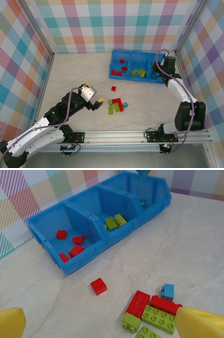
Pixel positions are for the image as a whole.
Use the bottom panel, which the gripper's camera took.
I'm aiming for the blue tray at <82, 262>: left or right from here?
left
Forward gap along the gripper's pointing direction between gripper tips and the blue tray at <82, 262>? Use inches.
12.3 in
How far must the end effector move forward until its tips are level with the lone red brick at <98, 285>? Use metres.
0.242 m
